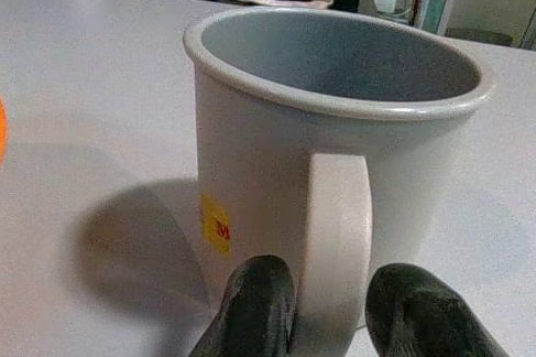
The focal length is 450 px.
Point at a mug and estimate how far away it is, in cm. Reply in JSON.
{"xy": [331, 112], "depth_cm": 9.7}
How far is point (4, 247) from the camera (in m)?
0.165
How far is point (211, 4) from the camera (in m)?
0.461
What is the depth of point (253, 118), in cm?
10.5
